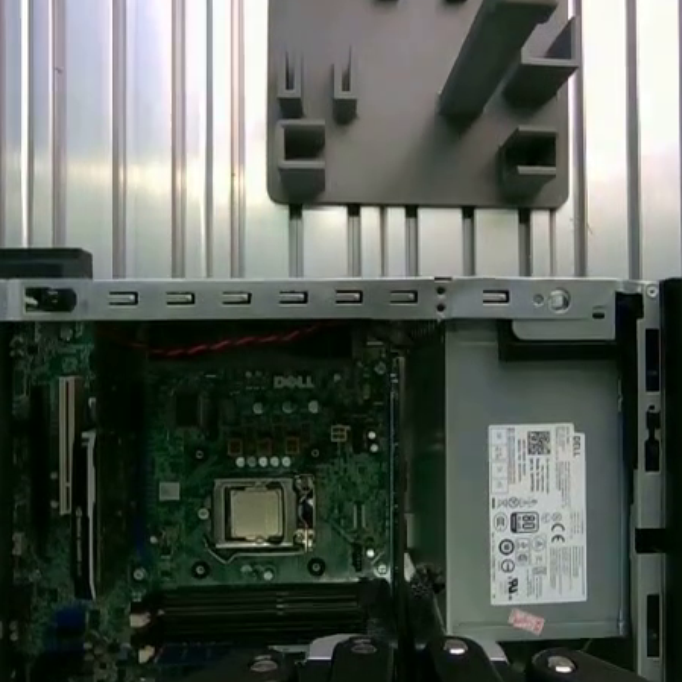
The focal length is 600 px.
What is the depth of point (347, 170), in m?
0.405
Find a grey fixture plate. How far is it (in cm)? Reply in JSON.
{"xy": [403, 154], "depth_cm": 40.7}
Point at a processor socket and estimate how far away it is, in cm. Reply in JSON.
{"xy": [255, 511], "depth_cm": 38.7}
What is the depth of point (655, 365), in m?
0.253
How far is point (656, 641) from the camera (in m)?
0.252
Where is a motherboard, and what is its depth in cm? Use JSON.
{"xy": [207, 483], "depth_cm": 39.0}
